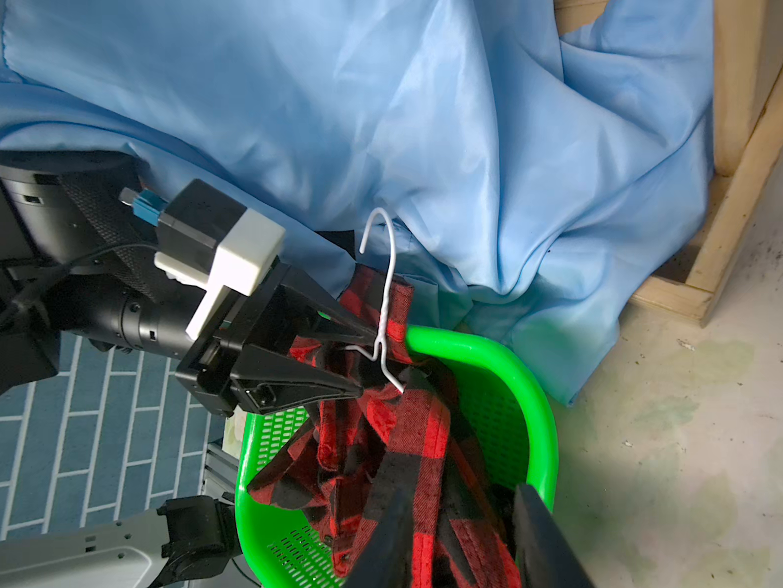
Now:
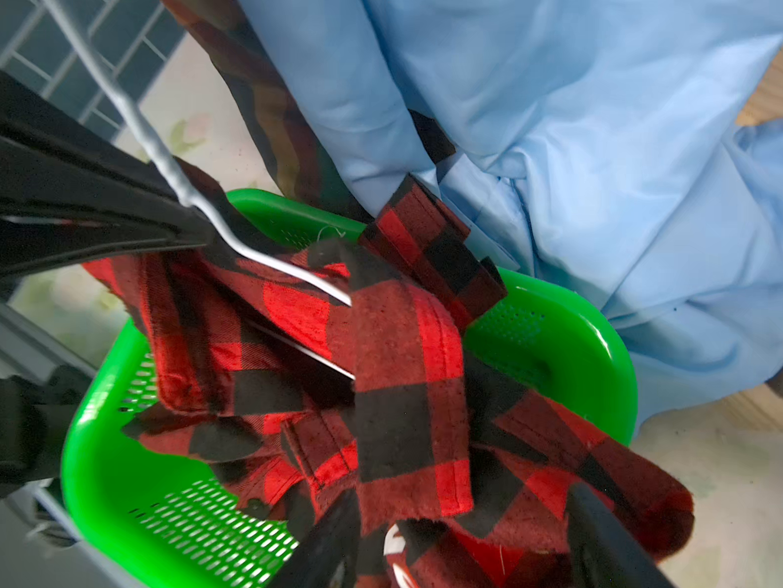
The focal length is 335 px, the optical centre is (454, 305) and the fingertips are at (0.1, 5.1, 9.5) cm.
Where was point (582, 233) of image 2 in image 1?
[451, 229]
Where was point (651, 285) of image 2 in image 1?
[519, 239]
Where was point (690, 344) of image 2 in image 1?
[575, 275]
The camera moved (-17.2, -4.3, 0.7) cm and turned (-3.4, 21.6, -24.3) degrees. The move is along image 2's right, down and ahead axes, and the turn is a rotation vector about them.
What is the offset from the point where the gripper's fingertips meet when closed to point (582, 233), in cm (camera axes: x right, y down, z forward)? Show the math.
Same point in image 1: (451, 229)
Lens distortion: small
Without the rotation = (451, 229) rotated by (3.4, -21.6, 24.3) degrees = (361, 181)
Disparity in x = 361 - 582 = -221 px
Pixels from centre = 361 - 454 = -93 px
Depth = (focal length * move right - pixels from centre * move ahead) / disparity = (335 * (-17.2) - (-93) * 0.7) / (-221) = (-5762 - (-65.1)) / (-221) = -5696.9 / (-221) = 25.8 cm
Right of the camera ≈ 9.8 cm
Down from the camera ≈ -5.2 cm
Offset = (right, down, depth) - fingertips = (9.8, -5.2, 25.8) - (0.1, 5.1, 9.5) = (9.7, -10.3, 16.3) cm
Is that point where the fingertips would close? no
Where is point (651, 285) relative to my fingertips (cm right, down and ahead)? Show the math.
Same point in image 1: (519, 239)
Lens distortion: small
Without the rotation = (519, 239) rotated by (3.4, -21.6, 24.3) degrees = (421, 226)
Disparity in x = 421 - 651 = -230 px
Pixels from centre = 421 - 454 = -33 px
Depth = (focal length * move right - pixels from centre * move ahead) / disparity = (335 * (-17.2) - (-33) * 0.7) / (-230) = (-5762 - (-23.1)) / (-230) = -5738.9 / (-230) = 25.0 cm
Right of the camera = (x - centre x) * depth / focal length = (651 - 454) * 25.0 / 335 = 14.7 cm
Down from the camera = (y - centre y) * depth / focal length = (285 - 305) * 25.0 / 335 = -1.5 cm
Offset = (right, down, depth) - fingertips = (14.7, -1.5, 25.0) - (0.1, 5.1, 9.5) = (14.6, -6.6, 15.5) cm
Is that point where the fingertips would close? no
